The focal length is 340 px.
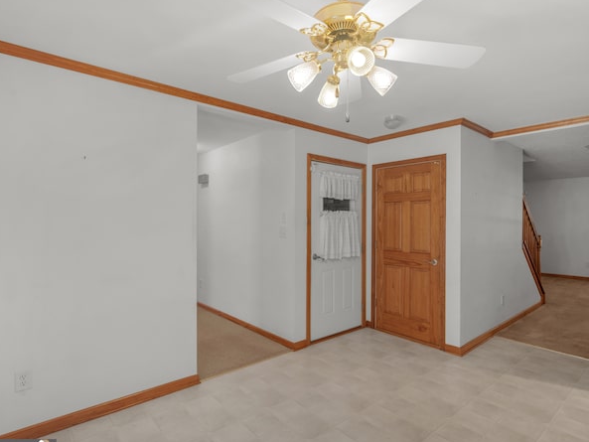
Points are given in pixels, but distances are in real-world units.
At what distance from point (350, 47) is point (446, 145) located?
249 cm

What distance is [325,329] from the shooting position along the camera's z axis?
3961mm

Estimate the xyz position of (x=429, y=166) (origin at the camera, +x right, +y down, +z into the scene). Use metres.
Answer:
(1.52, -0.61, 3.75)

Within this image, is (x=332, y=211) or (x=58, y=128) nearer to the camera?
(x=58, y=128)

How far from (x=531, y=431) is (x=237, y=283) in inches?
134

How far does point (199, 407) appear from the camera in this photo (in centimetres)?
255

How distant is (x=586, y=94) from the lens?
2776mm

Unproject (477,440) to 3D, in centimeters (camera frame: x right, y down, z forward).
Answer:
(118, 142, 213)

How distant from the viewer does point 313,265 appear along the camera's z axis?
386 cm

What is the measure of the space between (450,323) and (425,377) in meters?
0.81

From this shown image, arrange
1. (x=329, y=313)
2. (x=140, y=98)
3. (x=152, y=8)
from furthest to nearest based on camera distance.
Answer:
(x=329, y=313), (x=140, y=98), (x=152, y=8)

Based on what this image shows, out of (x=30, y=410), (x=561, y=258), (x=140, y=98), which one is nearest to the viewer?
(x=30, y=410)

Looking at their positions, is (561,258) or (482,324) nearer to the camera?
(482,324)

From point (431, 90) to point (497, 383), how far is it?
8.44 ft

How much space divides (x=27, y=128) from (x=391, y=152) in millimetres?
3515

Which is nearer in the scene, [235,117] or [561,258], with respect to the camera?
[235,117]

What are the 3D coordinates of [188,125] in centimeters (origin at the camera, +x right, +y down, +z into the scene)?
(-91, -81, 291)

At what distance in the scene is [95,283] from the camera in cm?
245

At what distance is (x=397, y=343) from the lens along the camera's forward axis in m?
3.84

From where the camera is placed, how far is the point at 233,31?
1.93 meters

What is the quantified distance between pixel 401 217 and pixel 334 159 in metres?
1.07

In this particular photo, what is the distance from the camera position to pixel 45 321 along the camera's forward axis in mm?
2259

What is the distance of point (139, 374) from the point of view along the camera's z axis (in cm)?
263
